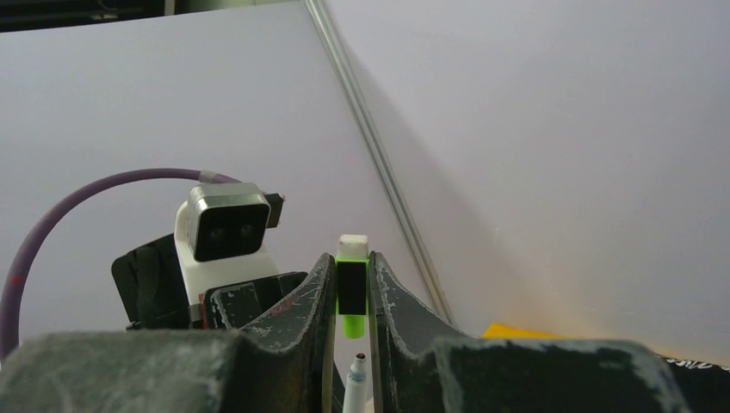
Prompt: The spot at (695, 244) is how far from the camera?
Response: 47.8 cm

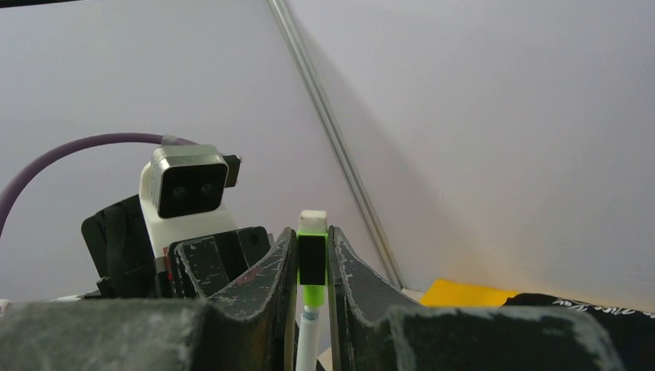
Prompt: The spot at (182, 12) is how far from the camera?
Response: 81.4 cm

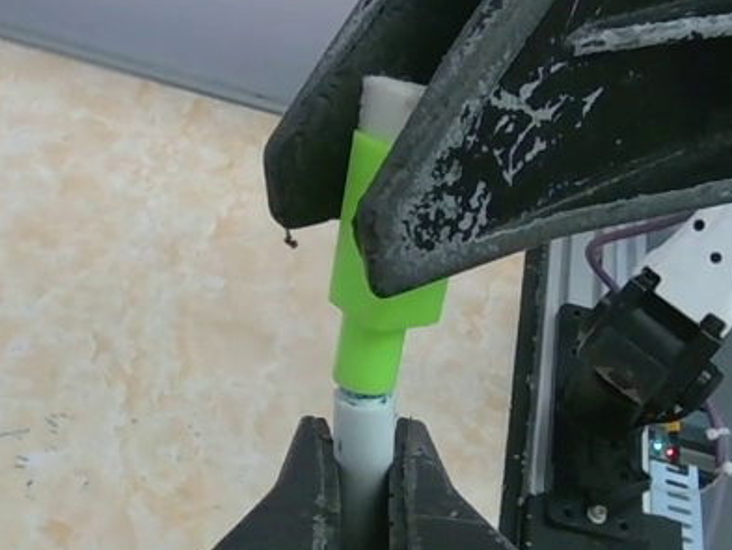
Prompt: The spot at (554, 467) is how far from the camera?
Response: 56.7 cm

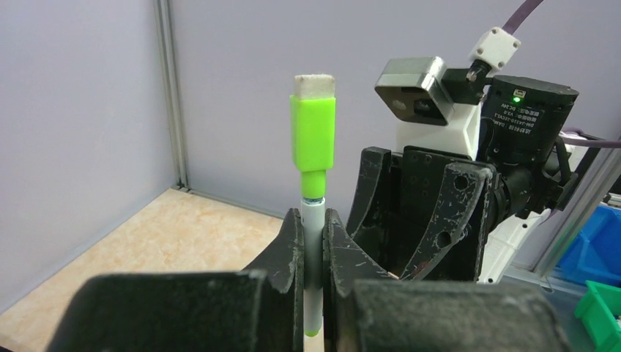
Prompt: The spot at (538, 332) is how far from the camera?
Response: 3.1 cm

